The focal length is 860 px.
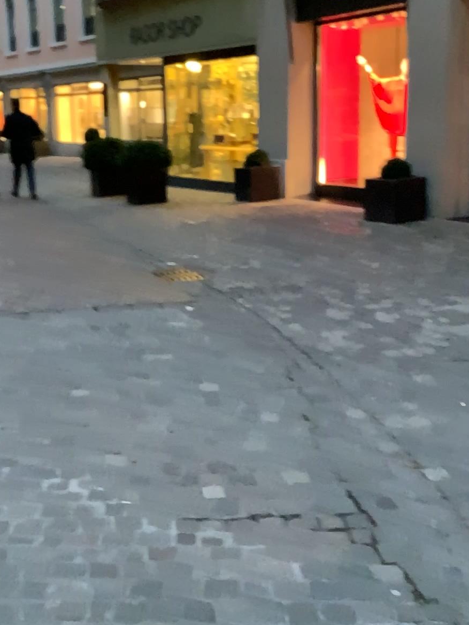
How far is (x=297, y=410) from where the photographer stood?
153 inches

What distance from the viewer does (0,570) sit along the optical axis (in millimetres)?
2495

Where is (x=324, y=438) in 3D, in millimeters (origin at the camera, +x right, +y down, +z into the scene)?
(367, 510, 3566)

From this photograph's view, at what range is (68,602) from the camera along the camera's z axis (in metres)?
2.35

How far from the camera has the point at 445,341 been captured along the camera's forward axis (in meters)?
4.92

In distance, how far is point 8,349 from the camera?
4.72m

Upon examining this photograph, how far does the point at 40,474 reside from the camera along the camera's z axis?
10.3 ft

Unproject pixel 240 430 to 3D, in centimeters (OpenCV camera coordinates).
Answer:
(3, 49, 363)

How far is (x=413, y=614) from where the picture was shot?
7.75ft

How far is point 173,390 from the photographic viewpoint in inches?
162

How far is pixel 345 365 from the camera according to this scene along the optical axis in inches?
178

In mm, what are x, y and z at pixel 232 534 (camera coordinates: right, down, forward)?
(-7, 694, 2748)
